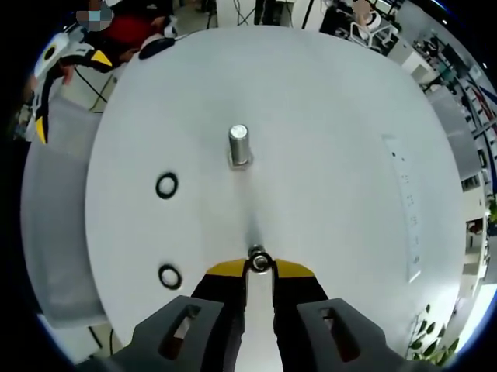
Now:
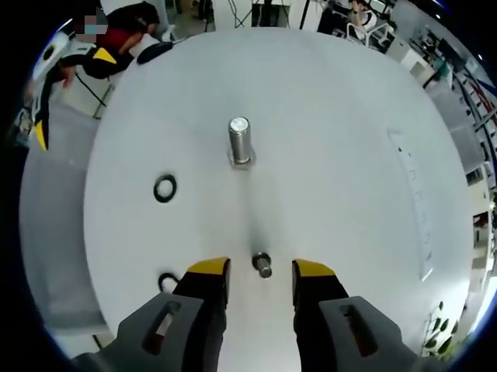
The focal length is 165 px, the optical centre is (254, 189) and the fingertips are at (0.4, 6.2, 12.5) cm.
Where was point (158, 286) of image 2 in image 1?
[159, 277]
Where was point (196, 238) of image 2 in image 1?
[196, 234]
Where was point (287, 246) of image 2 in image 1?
[281, 245]
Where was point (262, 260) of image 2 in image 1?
[258, 256]
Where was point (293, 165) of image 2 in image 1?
[288, 167]
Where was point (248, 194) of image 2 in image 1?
[246, 194]
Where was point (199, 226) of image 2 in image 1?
[198, 223]
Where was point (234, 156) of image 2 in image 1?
[232, 158]
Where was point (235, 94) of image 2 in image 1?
[235, 96]
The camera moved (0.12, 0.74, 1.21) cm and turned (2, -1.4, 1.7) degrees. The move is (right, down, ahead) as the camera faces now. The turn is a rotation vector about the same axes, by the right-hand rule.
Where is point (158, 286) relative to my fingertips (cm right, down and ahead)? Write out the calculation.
Match in image 1: (159, 277)
Lens distortion: too large to triangulate
Depth ~ 15.2 cm
Right of the camera ~ -11.9 cm
Down from the camera ~ 12.0 cm
From the fingertips = (right, down, depth) - fingertips = (-11.9, 12.0, 15.2) - (0.4, 6.2, 12.5) = (-12.3, 5.8, 2.7) cm
Between the fingers? no
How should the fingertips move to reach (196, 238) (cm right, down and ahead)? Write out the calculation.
Match in image 1: (196, 234)
Lens distortion: small
Corrected for the turn = (196, 234) rotated by (-2, 1.4, -1.7) degrees = (201, 242)
Parallax in x = 201 - 196 = 5 px, too small to triangulate
Depth ~ 17.1 cm
Right of the camera ~ -6.5 cm
Down from the camera ~ 5.5 cm
From the fingertips = (right, down, depth) - fingertips = (-6.5, 5.5, 17.1) - (0.4, 6.2, 12.5) = (-6.9, -0.7, 4.6) cm
Between the fingers? no
